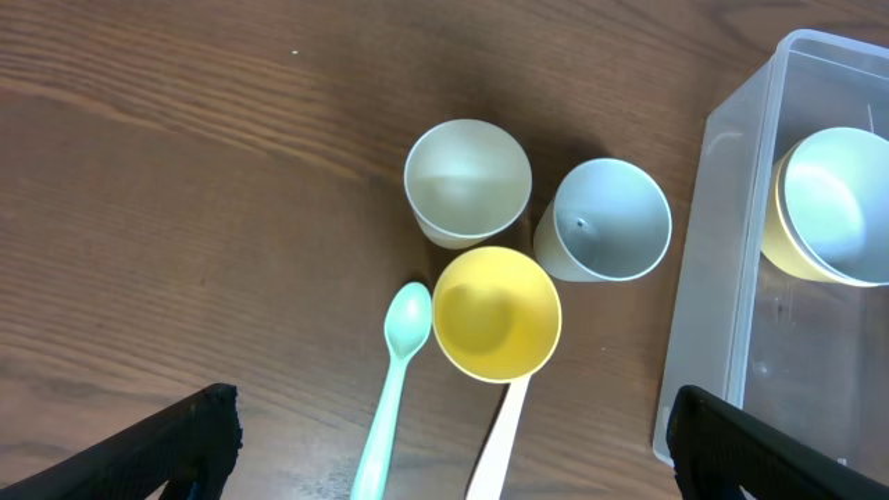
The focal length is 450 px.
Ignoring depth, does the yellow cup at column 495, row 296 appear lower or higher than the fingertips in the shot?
Higher
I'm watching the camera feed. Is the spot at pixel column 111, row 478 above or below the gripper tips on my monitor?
Below
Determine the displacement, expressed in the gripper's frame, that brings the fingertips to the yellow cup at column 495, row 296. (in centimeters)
3.6 right, 10.6 down, 21.5 forward
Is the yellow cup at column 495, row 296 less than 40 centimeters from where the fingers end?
Yes
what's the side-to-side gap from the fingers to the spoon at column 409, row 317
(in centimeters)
2.7 left
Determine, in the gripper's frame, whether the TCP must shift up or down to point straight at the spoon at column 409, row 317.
down
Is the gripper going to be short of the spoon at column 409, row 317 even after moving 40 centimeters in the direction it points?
No
